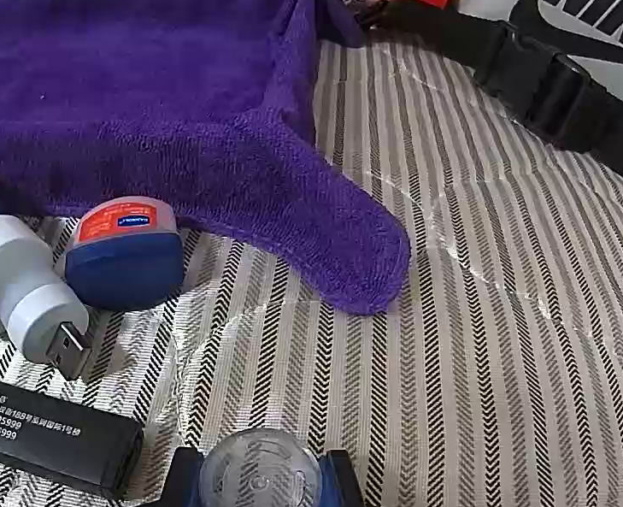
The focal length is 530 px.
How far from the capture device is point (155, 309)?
155mm

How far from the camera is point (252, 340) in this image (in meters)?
0.149

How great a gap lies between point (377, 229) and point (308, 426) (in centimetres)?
6.1

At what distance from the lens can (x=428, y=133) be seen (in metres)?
0.248

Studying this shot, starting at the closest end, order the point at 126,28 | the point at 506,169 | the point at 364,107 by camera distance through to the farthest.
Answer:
the point at 506,169 < the point at 364,107 < the point at 126,28

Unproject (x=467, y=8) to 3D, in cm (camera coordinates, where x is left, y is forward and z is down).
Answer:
(-11.1, 33.3, -17.5)

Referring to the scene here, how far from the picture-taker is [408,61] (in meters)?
0.314

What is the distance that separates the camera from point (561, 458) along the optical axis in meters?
0.129

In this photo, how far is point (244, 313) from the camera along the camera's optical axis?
0.157 m

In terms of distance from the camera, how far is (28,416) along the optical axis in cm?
11.3

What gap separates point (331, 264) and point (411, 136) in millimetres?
112

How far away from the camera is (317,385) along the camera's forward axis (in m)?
0.140

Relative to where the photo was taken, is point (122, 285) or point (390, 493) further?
point (122, 285)

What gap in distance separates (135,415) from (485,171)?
181 millimetres

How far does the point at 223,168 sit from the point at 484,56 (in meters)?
0.199

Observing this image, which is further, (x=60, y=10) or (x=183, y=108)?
(x=60, y=10)

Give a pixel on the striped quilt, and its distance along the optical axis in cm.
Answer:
(549,399), 14.3 cm

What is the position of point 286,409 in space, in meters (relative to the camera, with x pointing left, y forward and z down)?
(0.006, 0.135, 0.041)
